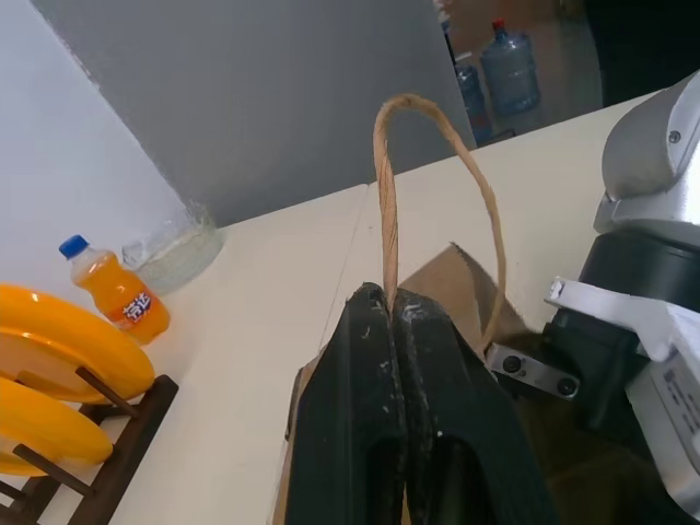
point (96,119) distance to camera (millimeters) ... 684
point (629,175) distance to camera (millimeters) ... 176
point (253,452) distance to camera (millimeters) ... 340
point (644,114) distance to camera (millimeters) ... 172
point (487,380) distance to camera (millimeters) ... 65
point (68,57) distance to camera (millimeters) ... 657
